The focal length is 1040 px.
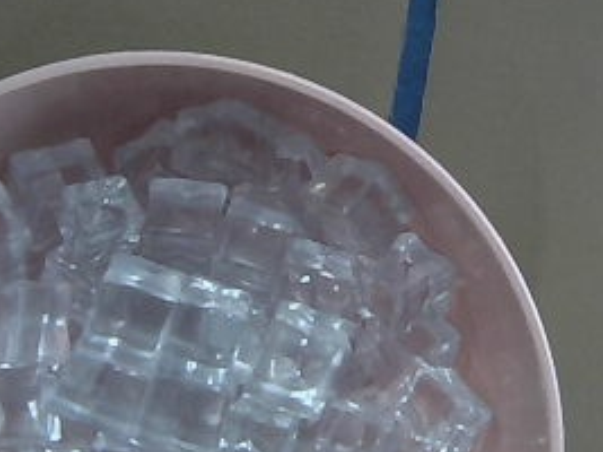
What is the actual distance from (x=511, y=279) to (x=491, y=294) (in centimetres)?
2.6

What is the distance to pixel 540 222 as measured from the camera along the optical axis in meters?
0.351

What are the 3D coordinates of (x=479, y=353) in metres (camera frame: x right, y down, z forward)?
(0.054, 0.038, 0.315)

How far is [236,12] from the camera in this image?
0.351 m

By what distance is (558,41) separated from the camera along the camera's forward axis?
1.124 feet

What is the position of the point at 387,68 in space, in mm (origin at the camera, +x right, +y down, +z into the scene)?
(29, -53, 349)

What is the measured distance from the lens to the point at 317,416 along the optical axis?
31.1 cm

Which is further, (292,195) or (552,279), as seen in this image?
(552,279)

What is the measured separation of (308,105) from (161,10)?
0.104 m

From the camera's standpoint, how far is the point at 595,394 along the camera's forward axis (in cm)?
35.7

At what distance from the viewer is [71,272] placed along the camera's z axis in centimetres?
30.8

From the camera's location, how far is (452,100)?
1.143 feet

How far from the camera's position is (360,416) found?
1.034 ft

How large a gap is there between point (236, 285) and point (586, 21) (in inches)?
5.78

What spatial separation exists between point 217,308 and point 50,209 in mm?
57

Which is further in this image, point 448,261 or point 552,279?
point 552,279

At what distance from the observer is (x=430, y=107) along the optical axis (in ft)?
1.146

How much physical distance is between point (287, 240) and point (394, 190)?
0.112ft

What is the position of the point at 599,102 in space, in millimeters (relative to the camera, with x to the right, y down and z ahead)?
(101, -41, 344)

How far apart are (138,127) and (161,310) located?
5.6 centimetres

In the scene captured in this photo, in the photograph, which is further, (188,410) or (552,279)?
(552,279)
